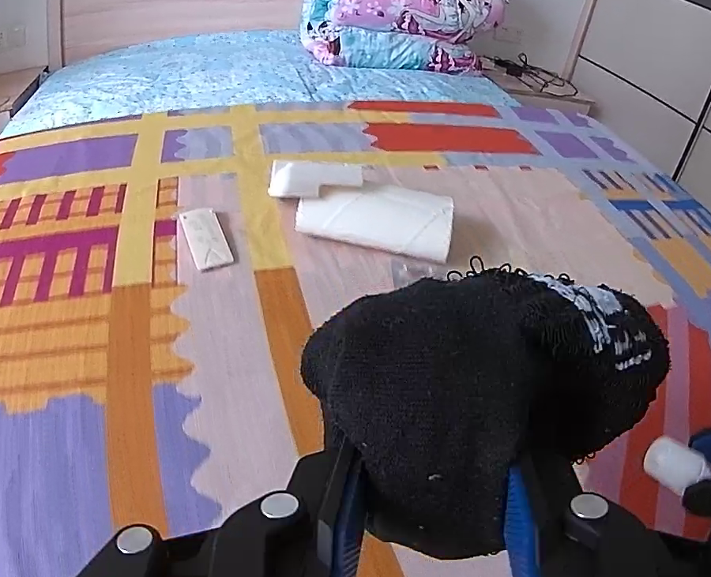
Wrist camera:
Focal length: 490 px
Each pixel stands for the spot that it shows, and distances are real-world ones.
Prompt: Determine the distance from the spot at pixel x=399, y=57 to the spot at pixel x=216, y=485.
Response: 1.574m.

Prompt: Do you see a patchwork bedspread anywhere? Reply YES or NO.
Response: YES.

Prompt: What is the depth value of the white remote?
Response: 0.297m.

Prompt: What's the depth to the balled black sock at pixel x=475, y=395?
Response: 0.089m.

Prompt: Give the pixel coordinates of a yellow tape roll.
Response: I can't spot any yellow tape roll.

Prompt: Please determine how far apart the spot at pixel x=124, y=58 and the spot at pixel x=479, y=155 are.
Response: 1.575m.

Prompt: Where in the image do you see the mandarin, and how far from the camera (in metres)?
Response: I can't tell, because I don't see any mandarin.

